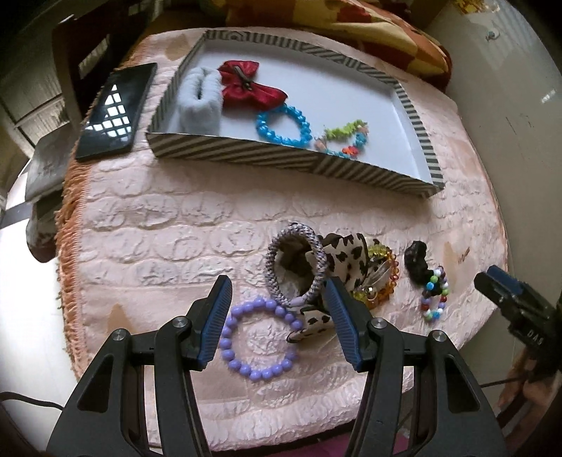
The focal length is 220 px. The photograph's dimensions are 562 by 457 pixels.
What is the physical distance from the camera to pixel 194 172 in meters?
0.173

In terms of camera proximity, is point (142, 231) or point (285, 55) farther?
point (285, 55)

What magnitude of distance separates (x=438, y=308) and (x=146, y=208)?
1.093 ft

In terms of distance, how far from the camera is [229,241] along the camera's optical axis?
0.167 m

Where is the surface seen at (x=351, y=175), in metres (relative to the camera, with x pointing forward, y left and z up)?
(0.198, -0.071, 0.053)

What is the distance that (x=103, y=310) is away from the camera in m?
0.121

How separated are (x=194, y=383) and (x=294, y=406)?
0.084 m

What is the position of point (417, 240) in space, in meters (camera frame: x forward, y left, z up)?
(0.218, -0.165, -0.012)

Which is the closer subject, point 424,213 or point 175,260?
point 175,260

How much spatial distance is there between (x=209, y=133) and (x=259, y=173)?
57 mm

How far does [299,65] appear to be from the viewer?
9.87 inches

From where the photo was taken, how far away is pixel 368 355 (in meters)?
0.064

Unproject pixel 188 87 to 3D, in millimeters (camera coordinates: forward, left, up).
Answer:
(143, 76, 120)

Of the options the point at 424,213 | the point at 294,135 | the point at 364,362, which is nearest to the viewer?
the point at 364,362

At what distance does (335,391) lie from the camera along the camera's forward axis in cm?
15.0

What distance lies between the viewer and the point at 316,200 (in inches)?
7.70

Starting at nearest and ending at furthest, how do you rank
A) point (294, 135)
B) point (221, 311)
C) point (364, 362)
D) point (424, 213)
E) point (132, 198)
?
point (364, 362), point (221, 311), point (132, 198), point (294, 135), point (424, 213)

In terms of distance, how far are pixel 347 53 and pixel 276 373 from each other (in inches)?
18.59

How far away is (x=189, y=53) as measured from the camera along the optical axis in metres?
0.175

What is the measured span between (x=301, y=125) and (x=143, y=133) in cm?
16.6

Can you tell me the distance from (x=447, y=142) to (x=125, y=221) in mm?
546

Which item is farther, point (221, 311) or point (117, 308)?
point (117, 308)

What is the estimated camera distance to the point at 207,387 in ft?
0.421
